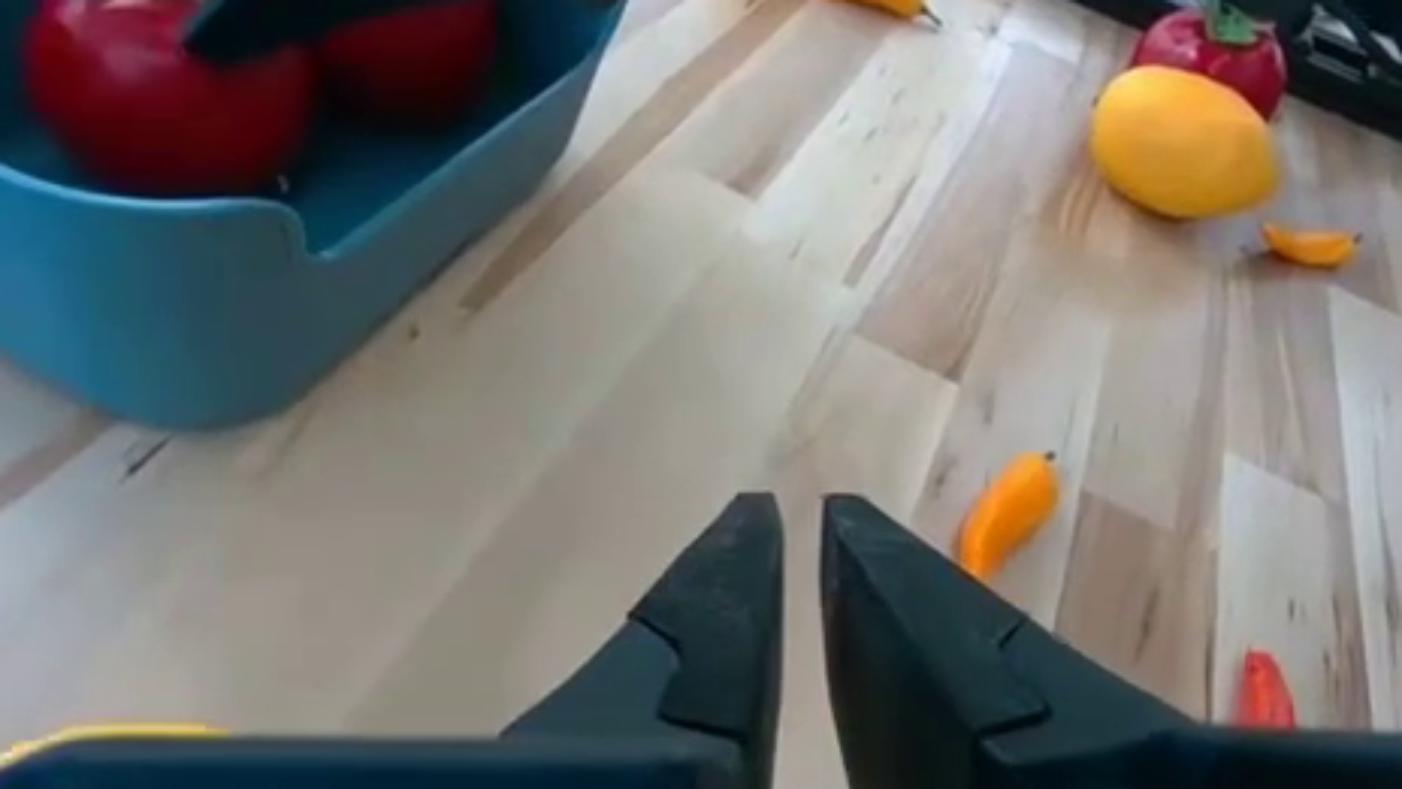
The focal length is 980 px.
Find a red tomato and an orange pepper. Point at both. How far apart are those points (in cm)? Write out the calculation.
Red tomato: pixel (400, 61), depth ≈ 29.5 cm
Orange pepper: pixel (1019, 500), depth ≈ 27.1 cm
Offset across the image ≈ 22.1 cm
Depth offset = 29.5 − 27.1 = 2.4 cm
Total distance = √(offset across the image² + depth offset²) = √(22.1² + 2.4²) = 22.2 cm
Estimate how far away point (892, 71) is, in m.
0.459
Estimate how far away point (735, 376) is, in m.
0.290
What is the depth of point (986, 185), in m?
0.405
